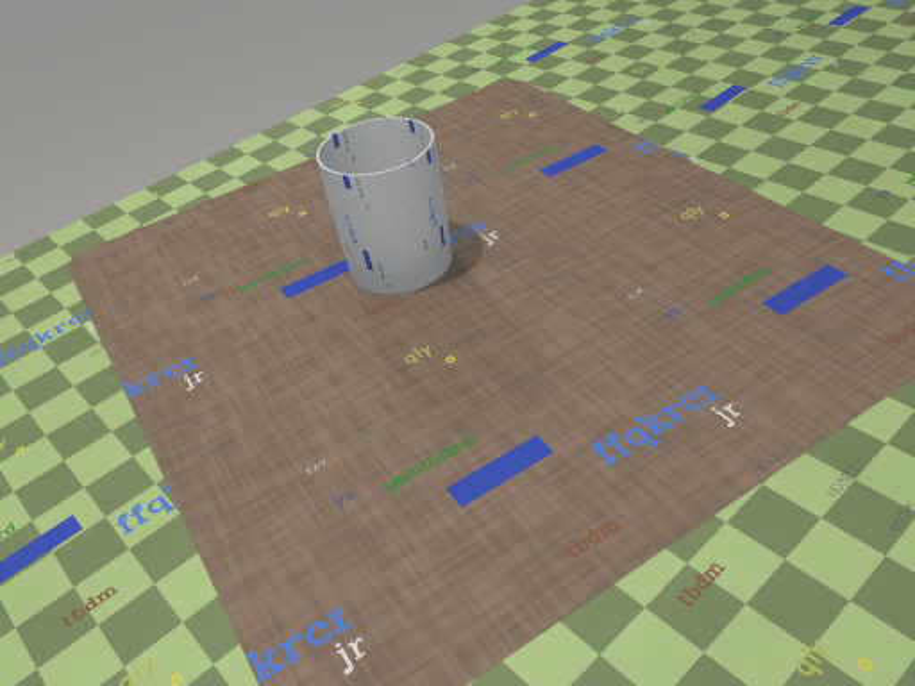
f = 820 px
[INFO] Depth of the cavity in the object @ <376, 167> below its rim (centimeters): 7.3
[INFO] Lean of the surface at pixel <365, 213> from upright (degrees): 1
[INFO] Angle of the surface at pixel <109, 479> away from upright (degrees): 90
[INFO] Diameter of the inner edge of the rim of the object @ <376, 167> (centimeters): 5.9
